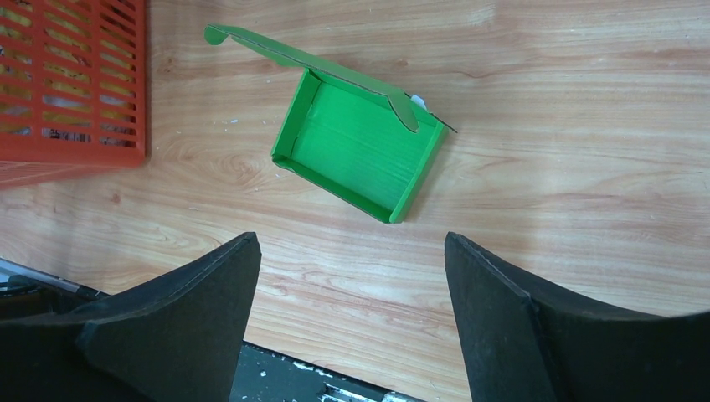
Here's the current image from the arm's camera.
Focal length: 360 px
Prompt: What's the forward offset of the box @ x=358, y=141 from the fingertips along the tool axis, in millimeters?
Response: 148 millimeters

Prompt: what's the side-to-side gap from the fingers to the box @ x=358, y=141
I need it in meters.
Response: right: 0.011 meters

